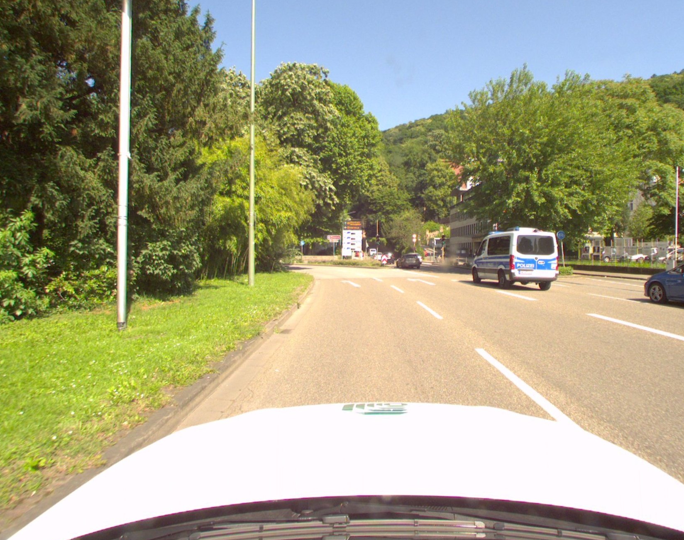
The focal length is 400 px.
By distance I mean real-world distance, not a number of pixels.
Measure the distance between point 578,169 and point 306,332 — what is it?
27.2m

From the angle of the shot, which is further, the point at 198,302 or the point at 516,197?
the point at 516,197

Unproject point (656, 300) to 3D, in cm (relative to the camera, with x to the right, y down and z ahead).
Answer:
(1048, 99, 1276)

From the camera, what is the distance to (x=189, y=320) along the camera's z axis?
26.1ft

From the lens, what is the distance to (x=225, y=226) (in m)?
16.9

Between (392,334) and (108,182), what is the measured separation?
23.1ft

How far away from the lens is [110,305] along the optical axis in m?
9.45

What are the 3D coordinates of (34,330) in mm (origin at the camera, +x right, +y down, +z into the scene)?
(-5114, 984, 7162)

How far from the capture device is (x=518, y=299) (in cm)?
1200

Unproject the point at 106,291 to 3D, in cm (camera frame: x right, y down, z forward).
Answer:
(-530, 47, 958)

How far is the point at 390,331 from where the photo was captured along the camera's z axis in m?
7.78

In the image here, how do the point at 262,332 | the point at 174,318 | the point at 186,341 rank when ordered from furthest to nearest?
the point at 174,318 → the point at 262,332 → the point at 186,341

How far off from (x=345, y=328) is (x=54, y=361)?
4.58m

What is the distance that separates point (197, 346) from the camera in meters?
5.73

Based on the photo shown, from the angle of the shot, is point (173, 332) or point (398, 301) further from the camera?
point (398, 301)

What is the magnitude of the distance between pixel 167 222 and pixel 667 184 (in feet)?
149

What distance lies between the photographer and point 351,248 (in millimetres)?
46476

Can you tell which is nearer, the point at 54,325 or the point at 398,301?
the point at 54,325

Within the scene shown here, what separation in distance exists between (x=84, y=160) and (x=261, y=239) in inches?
490

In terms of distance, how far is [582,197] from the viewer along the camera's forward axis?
83.7 ft

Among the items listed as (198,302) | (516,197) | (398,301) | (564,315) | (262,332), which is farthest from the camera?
(516,197)

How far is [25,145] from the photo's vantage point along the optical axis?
27.8 ft

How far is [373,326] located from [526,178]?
78.2ft
